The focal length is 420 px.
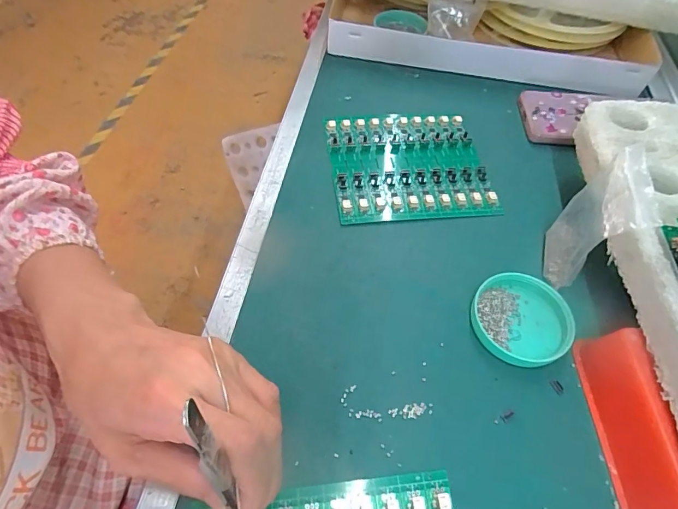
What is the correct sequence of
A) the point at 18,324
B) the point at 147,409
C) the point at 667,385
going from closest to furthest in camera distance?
the point at 147,409
the point at 667,385
the point at 18,324

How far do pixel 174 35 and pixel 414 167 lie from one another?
6.544 ft

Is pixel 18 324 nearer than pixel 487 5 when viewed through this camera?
Yes

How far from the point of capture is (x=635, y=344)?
249mm

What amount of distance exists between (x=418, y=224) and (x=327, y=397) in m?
0.159

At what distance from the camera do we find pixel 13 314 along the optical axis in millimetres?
309

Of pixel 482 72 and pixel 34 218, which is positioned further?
pixel 482 72

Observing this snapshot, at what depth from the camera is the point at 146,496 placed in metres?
0.226

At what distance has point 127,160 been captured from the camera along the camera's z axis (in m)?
1.500

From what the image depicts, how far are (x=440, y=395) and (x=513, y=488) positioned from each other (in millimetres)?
62

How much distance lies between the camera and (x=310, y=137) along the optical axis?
39.8 centimetres

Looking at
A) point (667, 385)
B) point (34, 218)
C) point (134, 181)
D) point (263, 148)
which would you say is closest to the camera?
point (667, 385)

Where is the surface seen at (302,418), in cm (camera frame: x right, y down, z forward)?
(-2.2, 9.8, 25.3)

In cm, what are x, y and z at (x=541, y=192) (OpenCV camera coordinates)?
(18.1, -5.5, 37.7)

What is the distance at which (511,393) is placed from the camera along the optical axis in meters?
0.269

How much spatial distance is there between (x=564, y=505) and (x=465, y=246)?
17.8 centimetres

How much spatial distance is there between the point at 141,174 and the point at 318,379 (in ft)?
4.580

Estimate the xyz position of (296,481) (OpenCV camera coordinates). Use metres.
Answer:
(-0.024, 0.125, 0.233)

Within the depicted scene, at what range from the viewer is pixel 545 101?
433 millimetres

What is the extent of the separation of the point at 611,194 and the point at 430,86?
25.1 centimetres

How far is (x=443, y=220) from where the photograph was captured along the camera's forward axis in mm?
350

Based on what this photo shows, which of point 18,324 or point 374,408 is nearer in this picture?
point 374,408

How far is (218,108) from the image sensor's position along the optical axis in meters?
1.574
